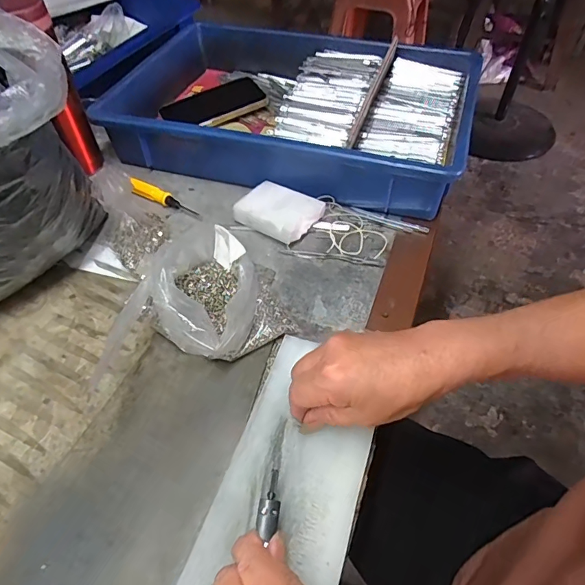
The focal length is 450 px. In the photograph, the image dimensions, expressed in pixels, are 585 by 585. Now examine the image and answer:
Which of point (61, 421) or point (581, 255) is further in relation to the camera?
point (581, 255)

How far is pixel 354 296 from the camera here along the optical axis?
43.2cm

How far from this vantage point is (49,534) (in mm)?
301

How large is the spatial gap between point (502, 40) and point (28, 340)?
2044 millimetres

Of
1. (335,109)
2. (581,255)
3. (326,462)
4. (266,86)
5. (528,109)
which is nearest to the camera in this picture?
(326,462)

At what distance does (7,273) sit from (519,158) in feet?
5.365

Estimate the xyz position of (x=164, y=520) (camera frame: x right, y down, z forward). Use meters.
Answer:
(-0.088, 0.157, 0.308)

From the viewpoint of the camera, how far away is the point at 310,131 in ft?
1.758

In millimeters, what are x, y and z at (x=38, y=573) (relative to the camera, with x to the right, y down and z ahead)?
(-163, 180, 287)

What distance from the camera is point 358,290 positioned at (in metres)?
0.435

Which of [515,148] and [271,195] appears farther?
[515,148]

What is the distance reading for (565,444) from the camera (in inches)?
37.18

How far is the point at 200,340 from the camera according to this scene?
0.352 meters

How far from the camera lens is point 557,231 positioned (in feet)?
4.388

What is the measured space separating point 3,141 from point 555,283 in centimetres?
129.3

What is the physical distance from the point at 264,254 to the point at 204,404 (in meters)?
0.175

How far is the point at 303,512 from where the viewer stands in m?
0.301

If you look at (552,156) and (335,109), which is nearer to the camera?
(335,109)

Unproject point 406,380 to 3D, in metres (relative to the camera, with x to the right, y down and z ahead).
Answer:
(0.072, 0.055, 0.284)

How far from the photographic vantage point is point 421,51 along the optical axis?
0.596 meters

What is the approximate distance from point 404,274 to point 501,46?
1829 millimetres

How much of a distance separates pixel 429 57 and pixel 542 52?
1.646 meters

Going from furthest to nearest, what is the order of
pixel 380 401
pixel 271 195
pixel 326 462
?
pixel 271 195
pixel 326 462
pixel 380 401
